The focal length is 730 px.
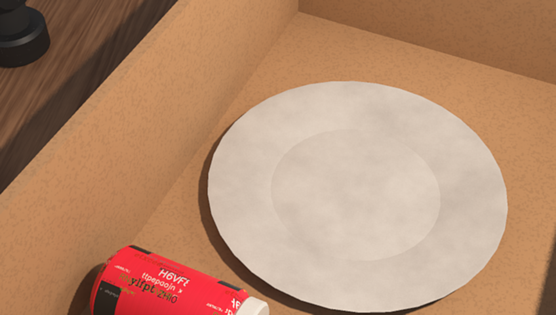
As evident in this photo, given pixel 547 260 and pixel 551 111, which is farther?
pixel 551 111

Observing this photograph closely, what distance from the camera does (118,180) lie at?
0.572 metres

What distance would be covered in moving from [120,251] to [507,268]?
32.3 centimetres

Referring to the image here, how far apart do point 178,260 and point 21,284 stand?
0.158 metres

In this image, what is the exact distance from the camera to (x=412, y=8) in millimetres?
786

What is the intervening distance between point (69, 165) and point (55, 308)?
119 mm

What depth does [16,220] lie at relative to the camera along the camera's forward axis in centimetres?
46.0

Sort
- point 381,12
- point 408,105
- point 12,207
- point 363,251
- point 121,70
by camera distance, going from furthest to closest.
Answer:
point 381,12, point 408,105, point 363,251, point 121,70, point 12,207

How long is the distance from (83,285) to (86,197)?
82 millimetres

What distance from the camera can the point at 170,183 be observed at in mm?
670

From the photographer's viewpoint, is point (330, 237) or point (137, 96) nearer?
point (137, 96)

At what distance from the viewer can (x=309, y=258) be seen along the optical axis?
615mm

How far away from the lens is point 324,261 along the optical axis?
0.615 metres

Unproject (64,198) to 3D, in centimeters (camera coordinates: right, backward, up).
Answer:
(-14.8, -50.6, -2.8)

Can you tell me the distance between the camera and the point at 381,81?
77.7 centimetres

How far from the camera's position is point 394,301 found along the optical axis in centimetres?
58.0

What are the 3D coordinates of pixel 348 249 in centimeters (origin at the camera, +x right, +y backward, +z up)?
(6.1, -62.7, -7.9)
